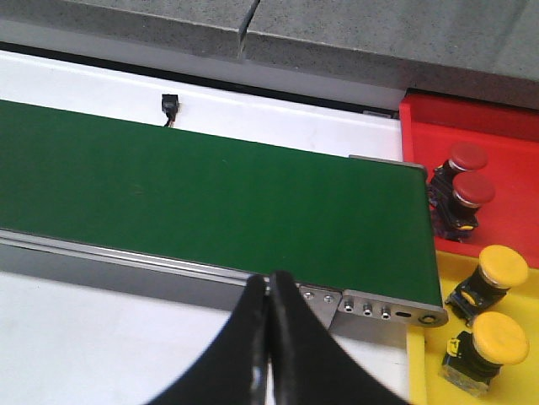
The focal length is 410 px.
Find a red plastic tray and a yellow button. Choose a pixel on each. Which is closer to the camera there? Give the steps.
Red plastic tray: at (434, 121), depth ≈ 56.1 cm
Yellow button: at (500, 341), depth ≈ 29.0 cm
Comparison: 29.0 < 56.1
Answer: yellow button
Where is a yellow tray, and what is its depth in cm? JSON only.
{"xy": [515, 386], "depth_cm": 34.5}
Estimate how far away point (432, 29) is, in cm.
55.0
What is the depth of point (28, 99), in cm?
54.8
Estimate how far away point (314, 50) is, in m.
0.51
